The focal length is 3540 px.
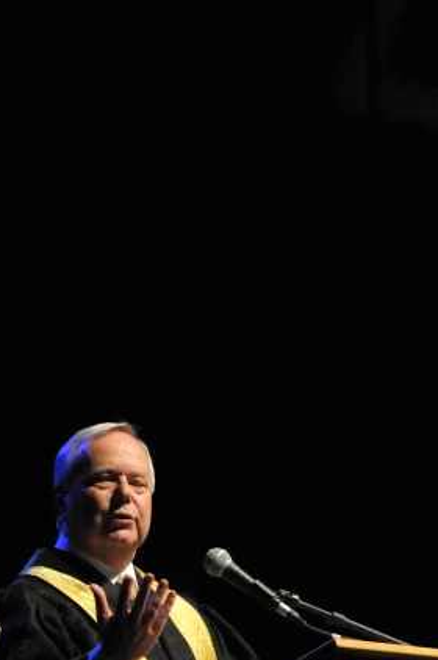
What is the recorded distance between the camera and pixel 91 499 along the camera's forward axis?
31.0 feet

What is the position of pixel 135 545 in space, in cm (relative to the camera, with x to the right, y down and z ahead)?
(-22, 57, 947)

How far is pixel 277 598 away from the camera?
25.7 feet

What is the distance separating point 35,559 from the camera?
9.36 m

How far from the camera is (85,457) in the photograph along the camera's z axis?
31.3ft

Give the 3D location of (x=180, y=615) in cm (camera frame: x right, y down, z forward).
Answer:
(-10, 78, 973)

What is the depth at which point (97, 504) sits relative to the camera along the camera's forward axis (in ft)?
30.9

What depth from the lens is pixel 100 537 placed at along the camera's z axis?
369 inches

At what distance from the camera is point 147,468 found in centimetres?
964

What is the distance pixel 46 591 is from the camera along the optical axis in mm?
9015

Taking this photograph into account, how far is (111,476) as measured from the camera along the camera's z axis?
31.1 feet
